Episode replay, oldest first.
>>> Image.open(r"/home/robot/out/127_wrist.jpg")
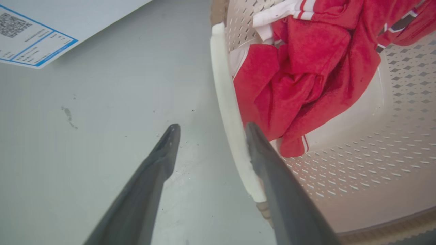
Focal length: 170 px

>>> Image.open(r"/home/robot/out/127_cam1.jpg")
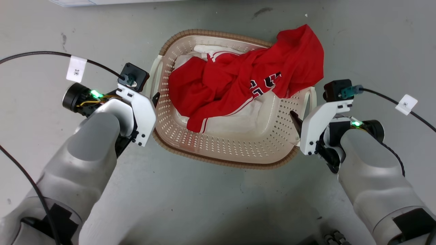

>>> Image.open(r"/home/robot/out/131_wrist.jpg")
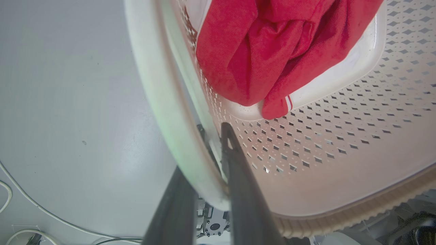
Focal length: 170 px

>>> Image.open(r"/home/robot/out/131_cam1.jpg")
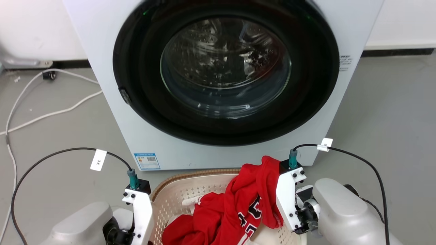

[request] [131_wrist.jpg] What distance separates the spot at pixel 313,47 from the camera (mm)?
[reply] 206
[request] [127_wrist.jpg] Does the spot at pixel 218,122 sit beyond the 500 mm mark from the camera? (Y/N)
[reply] N
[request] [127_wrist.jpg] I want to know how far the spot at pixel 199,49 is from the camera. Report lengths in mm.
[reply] 276
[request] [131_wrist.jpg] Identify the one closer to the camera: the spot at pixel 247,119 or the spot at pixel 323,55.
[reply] spot at pixel 323,55
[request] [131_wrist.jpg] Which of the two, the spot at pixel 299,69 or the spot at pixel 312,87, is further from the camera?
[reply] spot at pixel 312,87
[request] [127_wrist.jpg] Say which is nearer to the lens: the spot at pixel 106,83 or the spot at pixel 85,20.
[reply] spot at pixel 85,20
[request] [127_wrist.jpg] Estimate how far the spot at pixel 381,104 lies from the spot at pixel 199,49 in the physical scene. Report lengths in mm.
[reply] 308
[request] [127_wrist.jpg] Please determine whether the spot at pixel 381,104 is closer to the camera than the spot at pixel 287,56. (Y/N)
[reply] N
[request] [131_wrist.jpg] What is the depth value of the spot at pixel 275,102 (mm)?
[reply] 262
